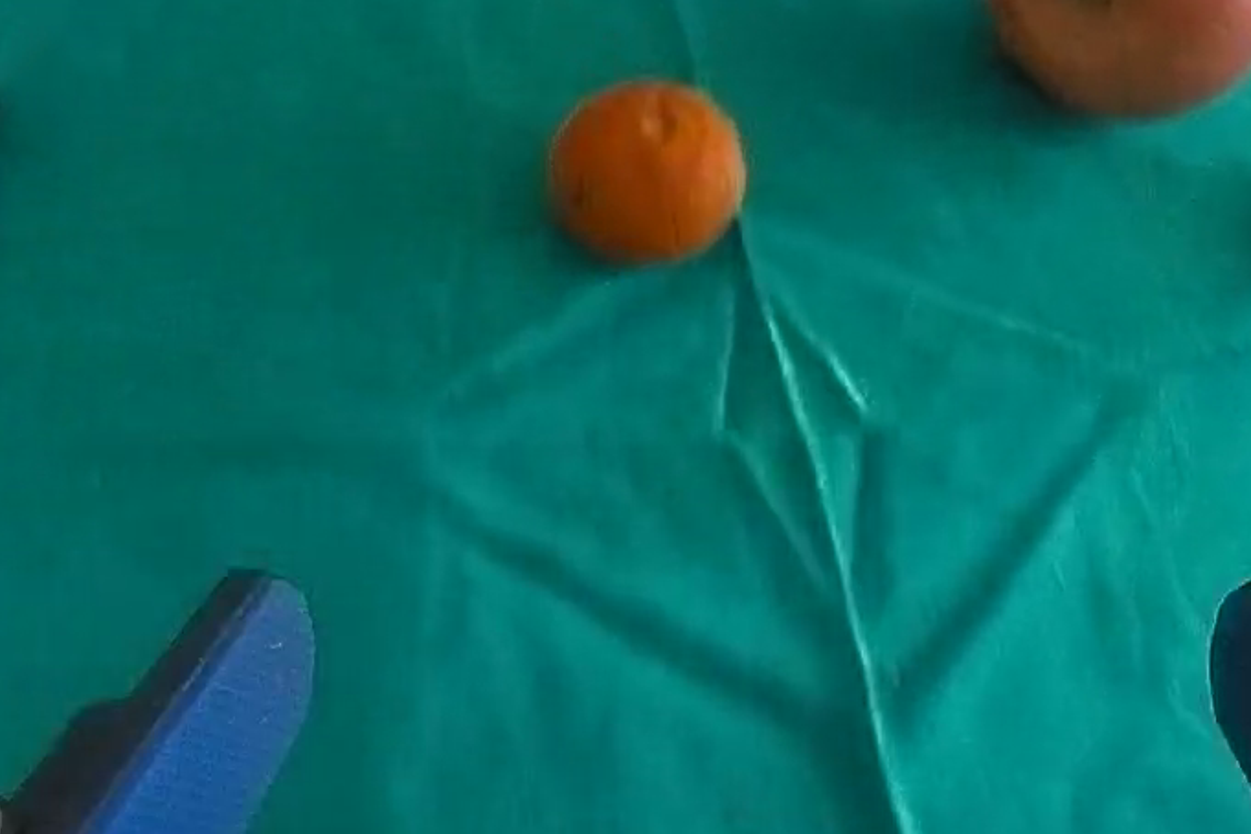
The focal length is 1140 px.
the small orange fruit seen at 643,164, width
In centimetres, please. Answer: 3.3cm
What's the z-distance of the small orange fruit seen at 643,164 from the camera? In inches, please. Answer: 7.2in
